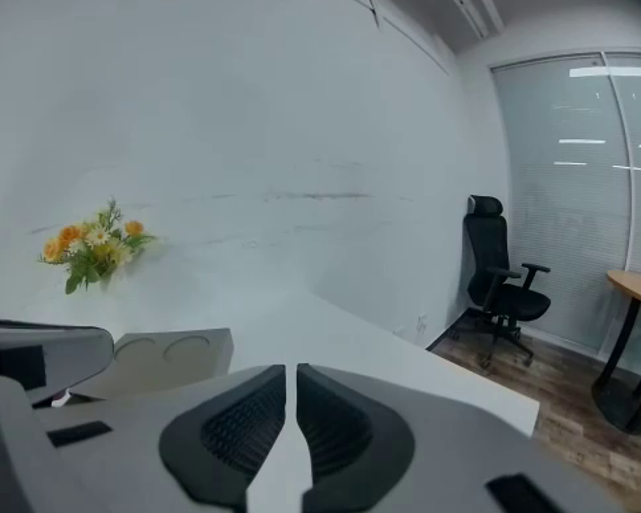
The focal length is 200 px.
From the look of it, the point at (440, 211) is 111 centimetres from the camera.
Taking depth into account, the point at (433, 194) and the point at (302, 186) are 83 centimetres apart.
In this image, the depth of the point at (261, 302) is roughly 53 centimetres.
From the lens, the point at (473, 318) is about 168 centimetres away.
The z-distance from the camera to the point at (380, 305) is 86 centimetres.
